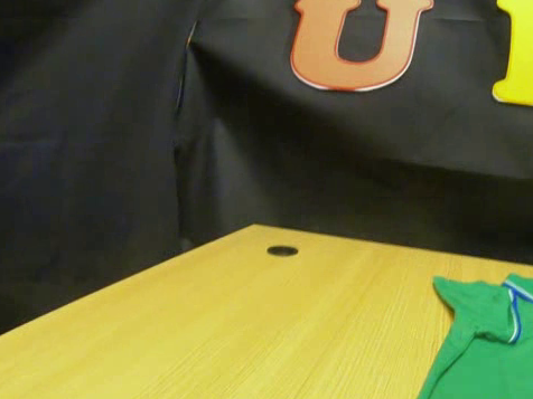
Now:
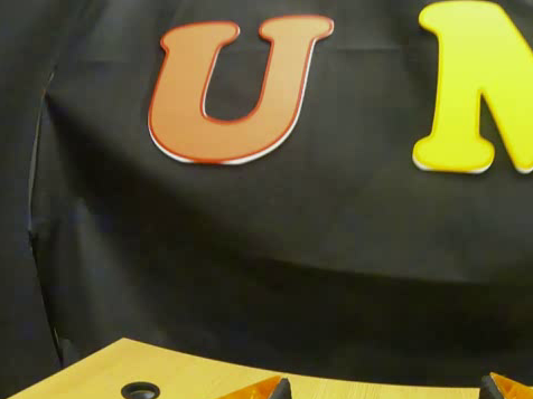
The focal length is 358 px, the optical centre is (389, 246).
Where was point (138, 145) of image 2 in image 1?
[281, 77]
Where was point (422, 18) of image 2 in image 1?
[499, 1]
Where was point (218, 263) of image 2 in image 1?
[348, 161]
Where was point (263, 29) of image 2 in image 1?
[379, 1]
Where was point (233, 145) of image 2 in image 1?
[361, 78]
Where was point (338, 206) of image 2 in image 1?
[440, 123]
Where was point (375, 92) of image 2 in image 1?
[466, 50]
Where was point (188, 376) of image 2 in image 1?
[318, 240]
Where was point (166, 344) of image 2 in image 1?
[291, 227]
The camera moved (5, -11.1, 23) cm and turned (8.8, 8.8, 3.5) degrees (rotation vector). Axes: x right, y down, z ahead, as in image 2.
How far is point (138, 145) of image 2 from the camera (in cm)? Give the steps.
Same point in image 1: (281, 77)
Lens distortion: too large to triangulate
Depth ≈ 46.1 cm
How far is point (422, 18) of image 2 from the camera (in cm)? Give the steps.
Same point in image 1: (499, 1)
Lens distortion: too large to triangulate
Depth ≈ 44.2 cm
